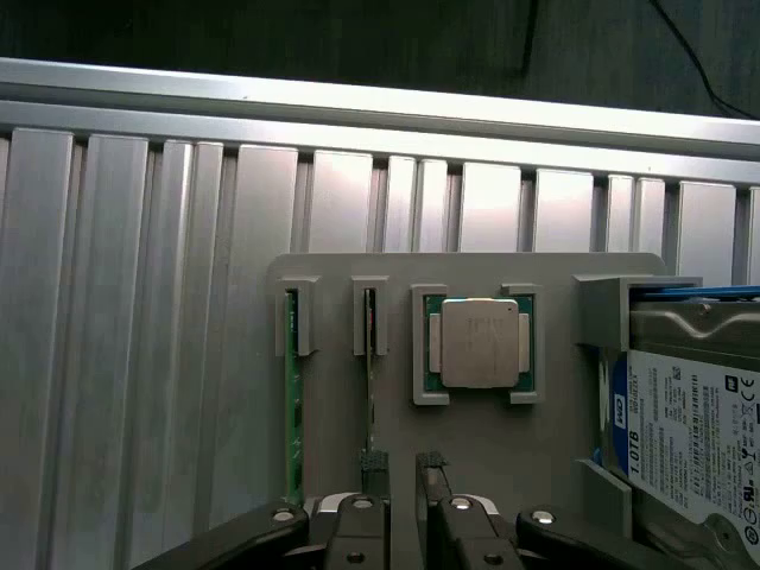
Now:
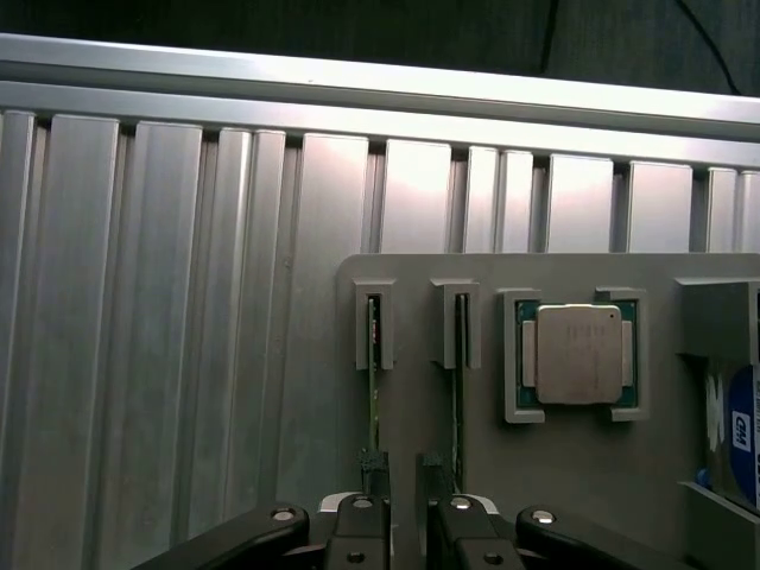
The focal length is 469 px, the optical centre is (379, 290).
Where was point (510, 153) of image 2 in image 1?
[426, 162]
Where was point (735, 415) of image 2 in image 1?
[616, 397]
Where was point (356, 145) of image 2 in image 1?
[287, 155]
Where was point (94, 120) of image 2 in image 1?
[50, 133]
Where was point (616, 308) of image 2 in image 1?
[514, 301]
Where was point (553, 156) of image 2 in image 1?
[466, 164]
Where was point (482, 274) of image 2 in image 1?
[397, 272]
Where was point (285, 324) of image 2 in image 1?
[222, 317]
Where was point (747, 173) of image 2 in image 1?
[643, 180]
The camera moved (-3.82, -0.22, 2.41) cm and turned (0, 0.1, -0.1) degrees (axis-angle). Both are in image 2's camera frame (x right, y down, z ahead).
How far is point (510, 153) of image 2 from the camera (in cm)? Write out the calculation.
Same point in image 1: (426, 162)
Lens distortion: small
Corrected for the turn = (426, 162) rotated by (0, -0.1, 0.1) degrees = (425, 162)
Parallax in x = 425 - 510 = -85 px
Pixels from centre = 425 - 379 = 46 px
Depth = (focal length × move right - pixels from centre × move ahead) / parallax = (469 × (-3.82) - 46 × 2.41) / (-85) = (-1791.58 - 110.86) / (-85) = -1902.44 / (-85) = 22.4 cm
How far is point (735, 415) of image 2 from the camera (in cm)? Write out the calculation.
Same point in image 1: (616, 397)
Lens distortion: small
Corrected for the turn = (616, 397) rotated by (0, -0.1, 0.1) degrees = (615, 397)
Parallax in x = 615 - 735 = -120 px
Pixels from centre = 615 - 379 = 236 px
Depth = (focal length × move right - pixels from centre × move ahead) / parallax = (469 × (-3.82) - 236 × 2.41) / (-120) = (-1791.58 - 568.76) / (-120) = -2360.34 / (-120) = 19.7 cm
